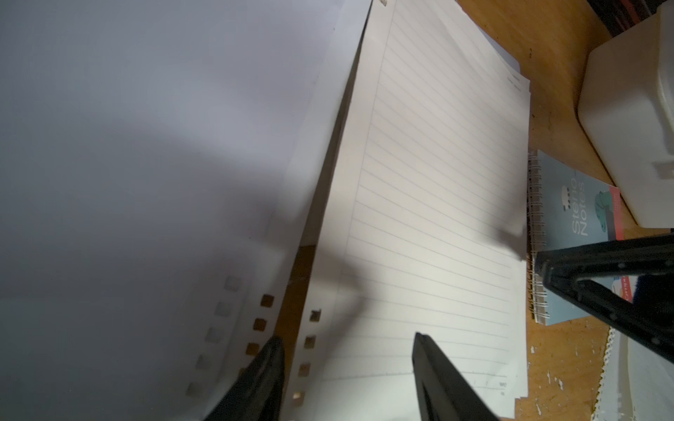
**Question:** how much further forward from the jaw tips to the notebook at <417, 268>
**Answer:** Looks like 1.8 inches.

**Question:** how much further forward from the jaw tips to the spiral binding at <534, 198>
**Answer:** Looks like 5.6 inches.

**Question:** Which side of the fingers is the notebook at <417, 268> on, and how far over?
**Answer:** Looks like 1.7 inches to the right.

**Question:** The spiral binding at <534, 198> is on the left or the right of the end effector?
**Answer:** Right.

